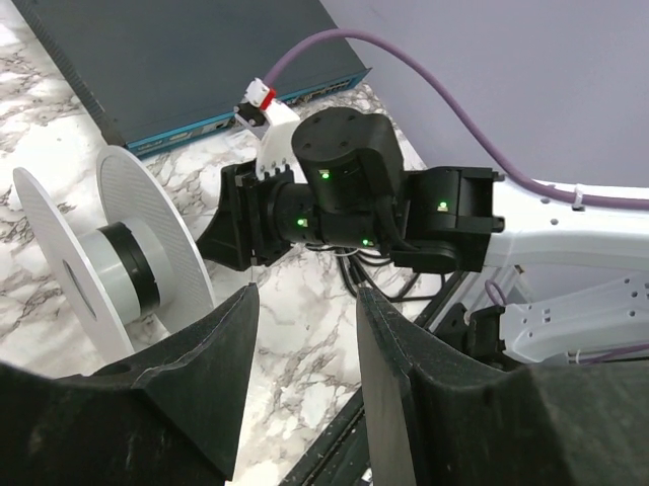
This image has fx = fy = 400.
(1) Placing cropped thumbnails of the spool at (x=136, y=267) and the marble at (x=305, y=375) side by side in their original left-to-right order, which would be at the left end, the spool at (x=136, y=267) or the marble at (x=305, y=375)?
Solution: the spool
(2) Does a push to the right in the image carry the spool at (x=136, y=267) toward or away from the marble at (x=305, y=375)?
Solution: toward
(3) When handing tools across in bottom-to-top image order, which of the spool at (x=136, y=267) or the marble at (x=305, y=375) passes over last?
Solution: the spool
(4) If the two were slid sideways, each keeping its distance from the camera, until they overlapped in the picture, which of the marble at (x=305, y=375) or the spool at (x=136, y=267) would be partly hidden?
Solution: the marble
